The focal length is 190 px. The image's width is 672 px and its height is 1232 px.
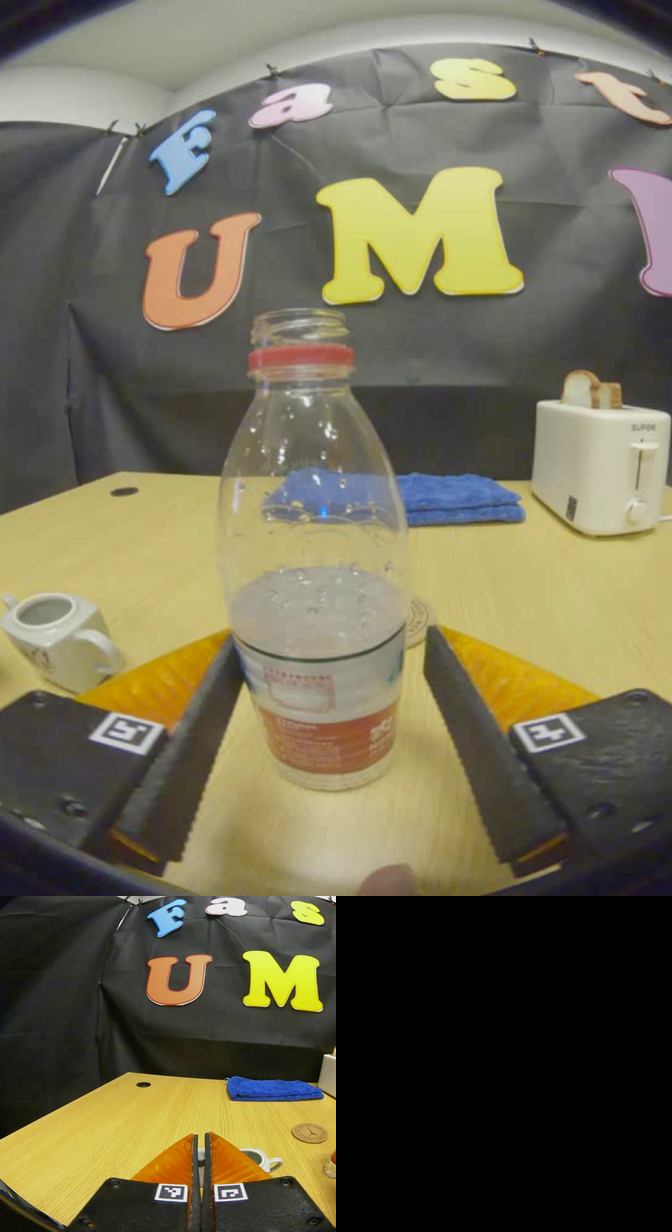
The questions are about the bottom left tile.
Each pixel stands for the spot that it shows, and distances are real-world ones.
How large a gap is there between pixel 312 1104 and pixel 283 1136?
0.231 m

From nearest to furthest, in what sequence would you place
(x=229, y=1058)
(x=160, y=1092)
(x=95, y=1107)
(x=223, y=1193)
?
1. (x=223, y=1193)
2. (x=95, y=1107)
3. (x=160, y=1092)
4. (x=229, y=1058)

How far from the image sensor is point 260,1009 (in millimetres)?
603

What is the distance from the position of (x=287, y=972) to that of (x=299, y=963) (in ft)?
0.285

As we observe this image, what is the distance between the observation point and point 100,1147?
0.263 metres

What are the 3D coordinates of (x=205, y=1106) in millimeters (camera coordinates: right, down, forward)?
(95, 128, 455)

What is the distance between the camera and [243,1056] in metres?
0.657

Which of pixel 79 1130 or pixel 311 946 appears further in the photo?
pixel 311 946

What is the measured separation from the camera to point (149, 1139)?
0.304 m

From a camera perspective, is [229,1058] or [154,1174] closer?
[154,1174]

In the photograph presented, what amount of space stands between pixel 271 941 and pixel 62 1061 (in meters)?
1.100

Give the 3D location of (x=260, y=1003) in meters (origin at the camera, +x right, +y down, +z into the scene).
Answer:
(0.355, -0.271, 0.600)

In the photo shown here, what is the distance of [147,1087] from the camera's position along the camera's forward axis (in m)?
0.597

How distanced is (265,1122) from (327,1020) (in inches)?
22.01

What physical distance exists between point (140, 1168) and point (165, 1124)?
15.2 centimetres

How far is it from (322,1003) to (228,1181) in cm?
79.4

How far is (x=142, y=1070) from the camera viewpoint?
839mm

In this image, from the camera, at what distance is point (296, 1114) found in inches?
14.19

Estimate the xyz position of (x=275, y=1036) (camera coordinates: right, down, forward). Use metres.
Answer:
(0.407, -0.121, 0.594)

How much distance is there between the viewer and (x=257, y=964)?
0.570 m

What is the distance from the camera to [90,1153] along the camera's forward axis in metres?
0.242

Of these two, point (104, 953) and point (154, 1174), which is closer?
point (154, 1174)

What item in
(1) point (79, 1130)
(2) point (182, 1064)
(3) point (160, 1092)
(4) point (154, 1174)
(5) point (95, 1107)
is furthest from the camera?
(2) point (182, 1064)
